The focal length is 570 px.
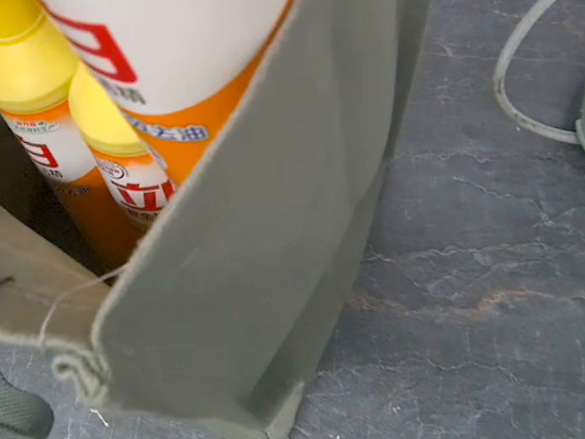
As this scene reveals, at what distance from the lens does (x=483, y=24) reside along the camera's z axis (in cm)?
48.5

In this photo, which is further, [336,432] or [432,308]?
[432,308]

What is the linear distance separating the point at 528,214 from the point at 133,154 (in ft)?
0.94

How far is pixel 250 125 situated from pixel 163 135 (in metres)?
0.03

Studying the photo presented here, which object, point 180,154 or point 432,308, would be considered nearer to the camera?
point 180,154

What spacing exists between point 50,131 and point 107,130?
52 mm

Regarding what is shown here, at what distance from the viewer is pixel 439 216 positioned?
410mm

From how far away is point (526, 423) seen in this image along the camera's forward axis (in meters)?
0.35

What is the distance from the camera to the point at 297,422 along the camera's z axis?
0.35 meters

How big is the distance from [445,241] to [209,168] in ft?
1.03

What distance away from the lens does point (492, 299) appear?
0.38 meters

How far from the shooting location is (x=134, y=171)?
219 mm

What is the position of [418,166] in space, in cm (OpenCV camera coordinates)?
(8.2, -3.6, 42.8)

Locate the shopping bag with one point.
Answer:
[234, 243]

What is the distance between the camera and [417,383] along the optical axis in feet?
1.18

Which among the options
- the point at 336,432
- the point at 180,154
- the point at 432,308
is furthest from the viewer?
the point at 432,308

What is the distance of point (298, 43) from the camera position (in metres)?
0.13

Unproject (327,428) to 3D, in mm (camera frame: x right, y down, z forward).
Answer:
(16, 111, 348)
